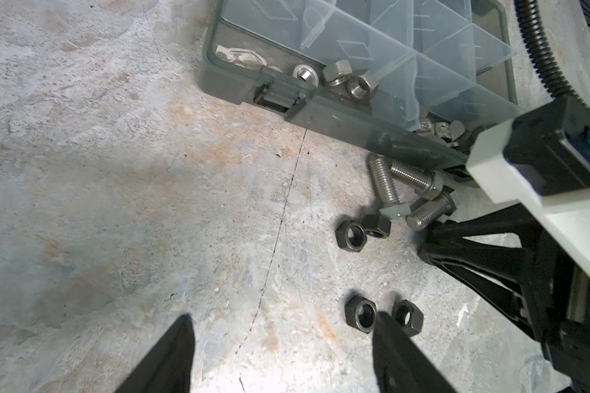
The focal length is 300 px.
The correct sideways move for the gripper to line up with the silver screw located at x=432, y=210 is to the right.
For the silver screw located at x=432, y=210 to end up where the small black nut located at x=350, y=230 is, the camera-frame move is 0.08 m to the left, 0.01 m down and 0.03 m back.
